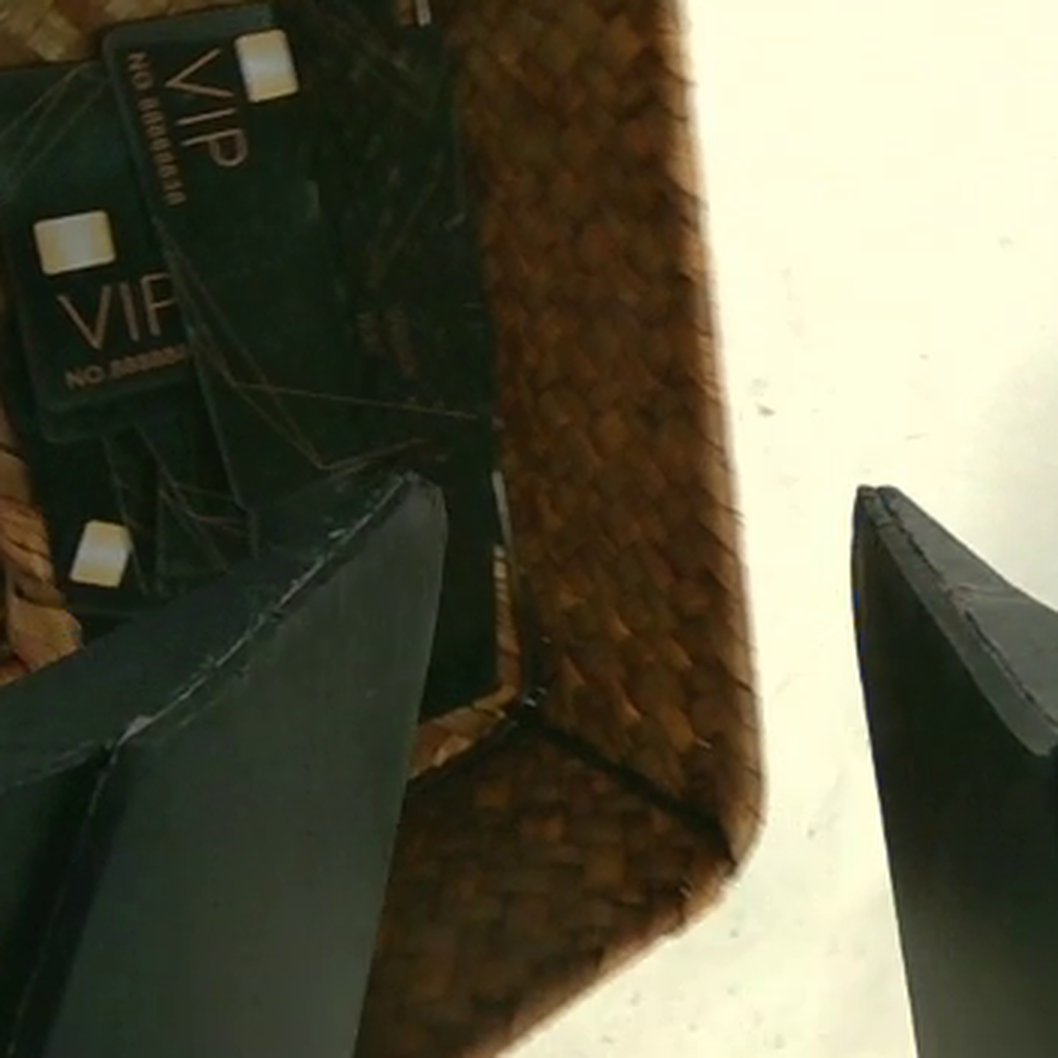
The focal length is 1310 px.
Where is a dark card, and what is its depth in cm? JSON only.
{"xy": [94, 290], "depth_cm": 21.2}
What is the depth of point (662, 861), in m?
0.245
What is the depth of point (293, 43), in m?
0.229
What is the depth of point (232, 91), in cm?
22.2
